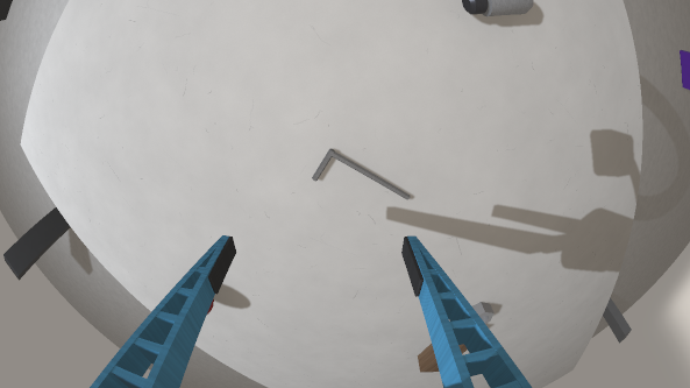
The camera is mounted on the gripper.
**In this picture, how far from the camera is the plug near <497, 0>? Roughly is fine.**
11 cm

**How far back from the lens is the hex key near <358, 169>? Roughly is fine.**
19 cm

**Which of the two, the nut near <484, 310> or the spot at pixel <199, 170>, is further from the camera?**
the nut near <484, 310>

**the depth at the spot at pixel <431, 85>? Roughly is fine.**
16 cm

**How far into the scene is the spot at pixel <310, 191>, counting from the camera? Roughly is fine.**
21 cm

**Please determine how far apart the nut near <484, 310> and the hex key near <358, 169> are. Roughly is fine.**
24 cm

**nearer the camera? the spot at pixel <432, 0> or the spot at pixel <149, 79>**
the spot at pixel <432, 0>

